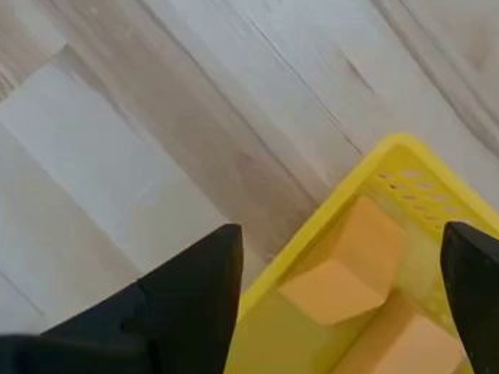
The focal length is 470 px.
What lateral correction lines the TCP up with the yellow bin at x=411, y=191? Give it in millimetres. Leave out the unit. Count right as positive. +34
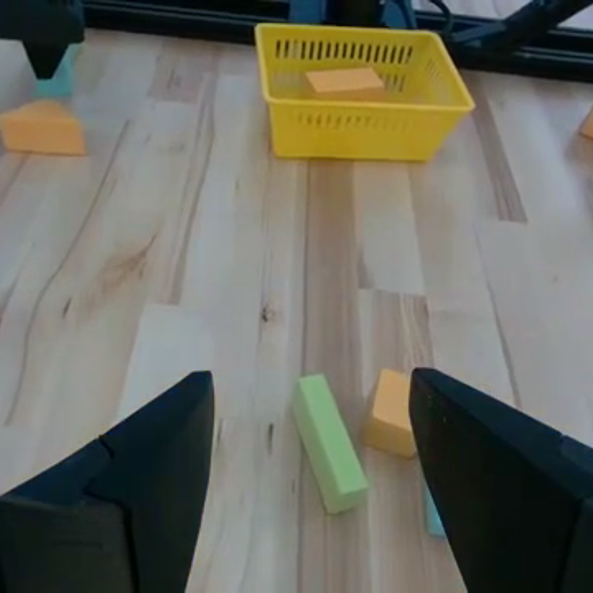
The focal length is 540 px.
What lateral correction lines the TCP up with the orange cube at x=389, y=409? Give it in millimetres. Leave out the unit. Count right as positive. +51
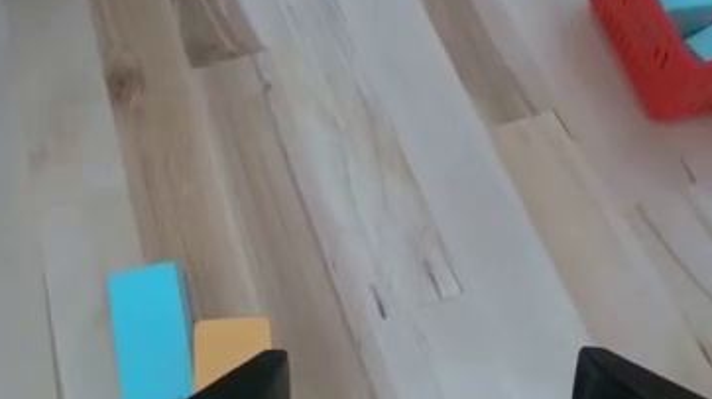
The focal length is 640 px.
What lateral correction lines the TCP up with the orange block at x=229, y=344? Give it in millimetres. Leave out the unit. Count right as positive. -66
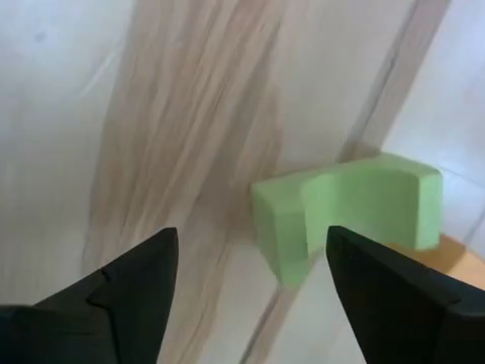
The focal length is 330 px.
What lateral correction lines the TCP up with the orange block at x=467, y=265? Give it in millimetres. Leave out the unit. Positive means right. +82
